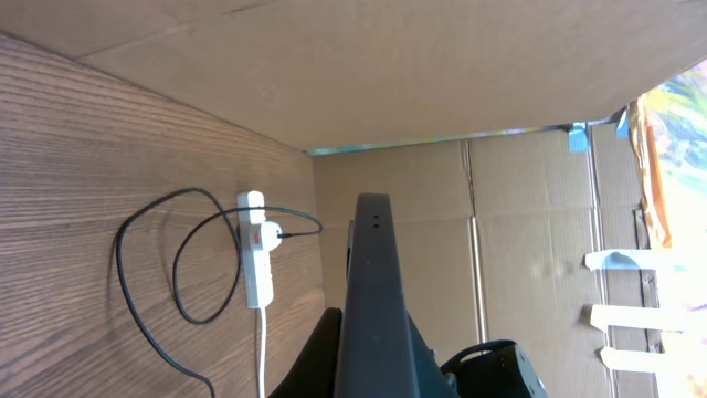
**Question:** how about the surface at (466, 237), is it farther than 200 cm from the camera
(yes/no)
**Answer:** no

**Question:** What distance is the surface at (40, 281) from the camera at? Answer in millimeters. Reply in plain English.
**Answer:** The distance between the lens and the surface at (40, 281) is 305 mm.

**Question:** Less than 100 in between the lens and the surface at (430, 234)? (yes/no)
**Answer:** yes

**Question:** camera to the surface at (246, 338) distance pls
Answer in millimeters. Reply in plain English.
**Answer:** The estimated depth of the surface at (246, 338) from the camera is 618 mm.

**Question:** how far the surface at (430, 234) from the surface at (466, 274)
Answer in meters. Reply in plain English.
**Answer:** From the surface at (430, 234) to the surface at (466, 274) it is 0.144 m.

